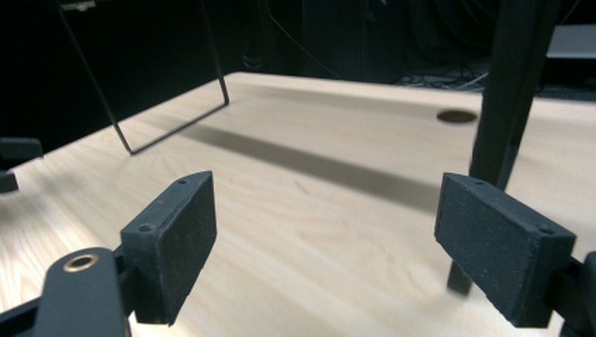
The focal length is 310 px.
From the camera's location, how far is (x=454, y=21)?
1964mm

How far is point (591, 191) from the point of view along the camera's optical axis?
22.0cm

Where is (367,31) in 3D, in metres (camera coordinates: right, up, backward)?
(0.445, 0.868, -1.933)

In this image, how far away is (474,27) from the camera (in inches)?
76.39

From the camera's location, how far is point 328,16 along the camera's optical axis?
1755 mm

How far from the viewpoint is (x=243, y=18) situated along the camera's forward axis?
161.8 centimetres

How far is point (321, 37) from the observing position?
177.9 centimetres

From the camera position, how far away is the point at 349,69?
196.5 centimetres

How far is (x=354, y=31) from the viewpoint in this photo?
188.9 centimetres

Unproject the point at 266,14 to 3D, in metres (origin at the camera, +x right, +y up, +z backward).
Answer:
(-0.162, 0.800, -1.585)

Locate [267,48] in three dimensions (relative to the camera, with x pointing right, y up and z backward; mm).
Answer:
(-161, 651, -1657)

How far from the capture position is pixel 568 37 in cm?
141.6
